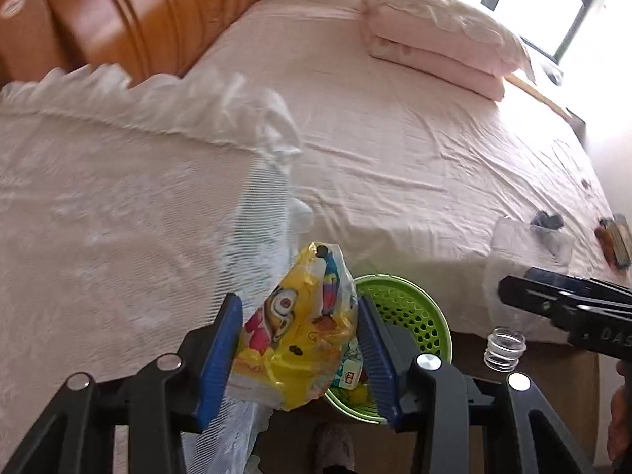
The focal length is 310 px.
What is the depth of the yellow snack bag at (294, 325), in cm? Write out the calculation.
Actual size ≈ 3.4 cm
Endpoints: (258, 307), (342, 349)
Size in the image = √((342 - 258)² + (349 - 307)²) = 94 px
Depth = focal length × actual size / size in the image = 310 × 3.4 / 94 = 11.2 cm
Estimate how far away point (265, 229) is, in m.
0.266
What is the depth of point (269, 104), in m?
0.308
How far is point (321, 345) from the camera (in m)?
0.107
